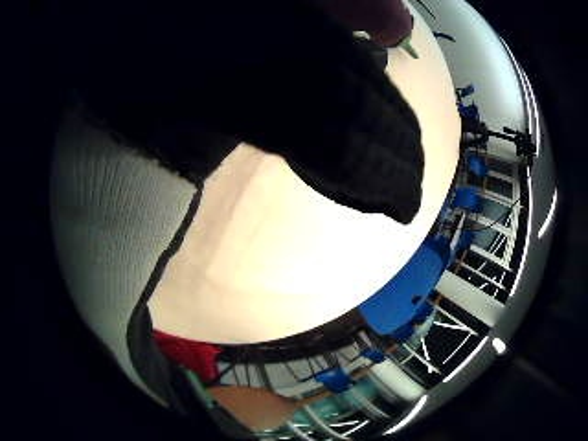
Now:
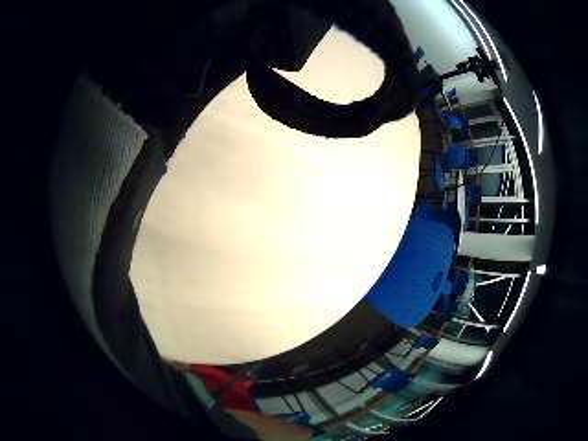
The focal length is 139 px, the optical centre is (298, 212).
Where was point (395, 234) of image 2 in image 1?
[412, 253]
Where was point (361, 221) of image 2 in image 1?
[405, 237]
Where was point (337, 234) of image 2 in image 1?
[391, 243]
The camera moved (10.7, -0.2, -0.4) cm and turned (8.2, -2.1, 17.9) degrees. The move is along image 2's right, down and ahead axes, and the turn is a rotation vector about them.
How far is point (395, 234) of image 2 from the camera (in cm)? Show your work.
Match in image 1: (412, 253)
Lens distortion: too large to triangulate
Depth by eye ≈ 25.1 cm
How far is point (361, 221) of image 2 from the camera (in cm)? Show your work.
Match in image 1: (405, 237)
Lens distortion: too large to triangulate
Depth by eye ≈ 19.1 cm
